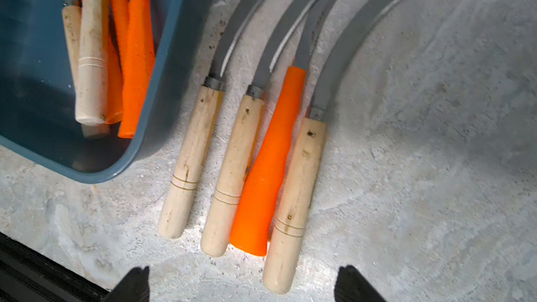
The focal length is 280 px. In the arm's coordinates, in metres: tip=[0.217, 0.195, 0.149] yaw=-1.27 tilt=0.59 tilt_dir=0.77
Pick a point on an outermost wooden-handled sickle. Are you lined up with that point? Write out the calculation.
Outermost wooden-handled sickle: at (305, 163)
Going straight down, the gripper lands at: (286, 204)
Offset right in the picture ≈ 0.015 m
Offset up in the picture ≈ 0.028 m
Picture right, in the arm's axes = (cos(yaw), sin(yaw)) = (cos(-1.27), sin(-1.27)) = (0.296, -0.955)
Picture up, in the arm's axes = (-sin(yaw), cos(yaw)) = (0.955, 0.296)
Move = offset right * picture right + offset up * picture up = 0.015 * (0.296, -0.955) + 0.028 * (0.955, 0.296) = (0.031, -0.006) m
Goal = tip + move = (0.217, 0.195) + (0.031, -0.006) = (0.248, 0.189) m
Distance to move = sqrt(0.031^2 + (-0.006)^2) = 0.032 m
Lined up (within 0.02 m)? 0.032 >= 0.02, so no
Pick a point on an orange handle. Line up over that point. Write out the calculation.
Orange handle: at (266, 175)
Going straight down, the gripper lands at: (286, 204)
Offset right in the picture ≈ -0.015 m
Offset up in the picture ≈ 0.018 m
Picture right, in the arm's axes = (cos(yaw), sin(yaw)) = (cos(-1.27), sin(-1.27)) = (0.296, -0.955)
Picture up, in the arm's axes = (-sin(yaw), cos(yaw)) = (0.955, 0.296)
Move = offset right * picture right + offset up * picture up = -0.015 * (0.296, -0.955) + 0.018 * (0.955, 0.296) = (0.013, 0.020) m
Goal = tip + move = (0.217, 0.195) + (0.013, 0.020) = (0.230, 0.215) m
Distance to move = sqrt(0.013^2 + 0.020^2) = 0.024 m
Lined up before moving (within 0.02 m)? 0.024 >= 0.02, so no
